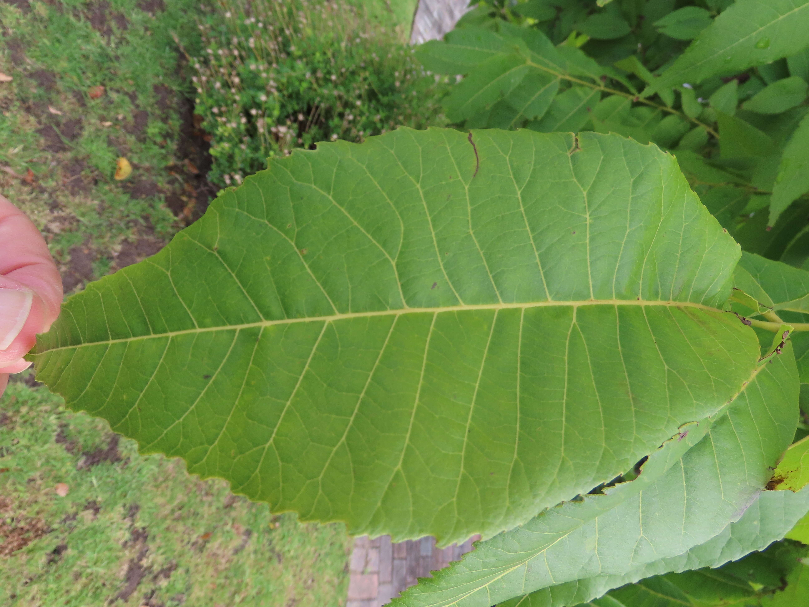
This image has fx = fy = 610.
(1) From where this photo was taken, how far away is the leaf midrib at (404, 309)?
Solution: 15.4 centimetres.
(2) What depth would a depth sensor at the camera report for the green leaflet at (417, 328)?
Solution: 15.4 centimetres.
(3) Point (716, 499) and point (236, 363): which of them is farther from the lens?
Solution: Point (716, 499).
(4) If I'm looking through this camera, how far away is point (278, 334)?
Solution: 14.9 centimetres.
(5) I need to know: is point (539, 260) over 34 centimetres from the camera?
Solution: Nope.
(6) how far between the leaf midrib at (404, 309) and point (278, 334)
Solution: 3.2 centimetres.
